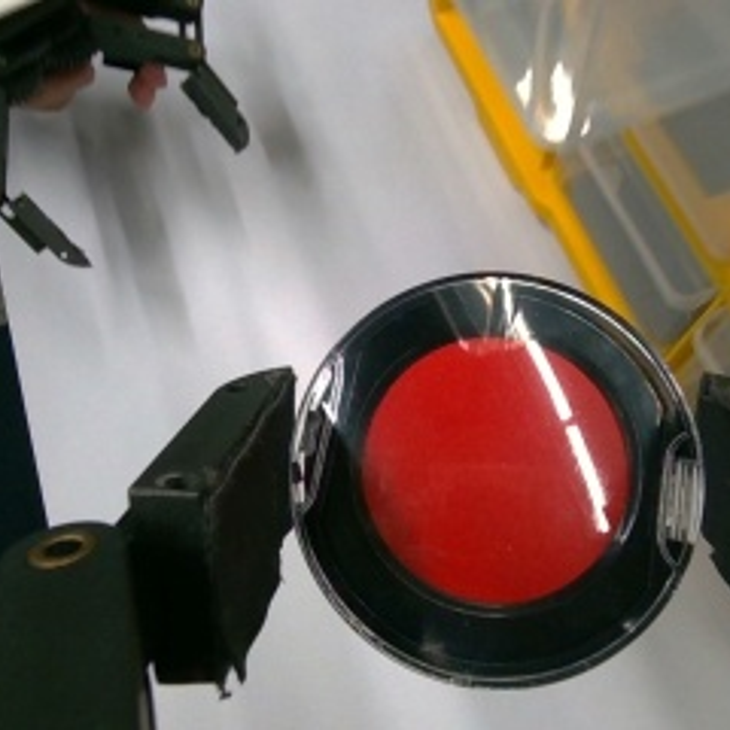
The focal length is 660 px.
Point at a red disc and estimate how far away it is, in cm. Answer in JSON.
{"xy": [494, 460], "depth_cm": 8.3}
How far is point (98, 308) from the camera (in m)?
0.35
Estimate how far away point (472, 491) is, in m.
0.08
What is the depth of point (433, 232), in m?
0.36
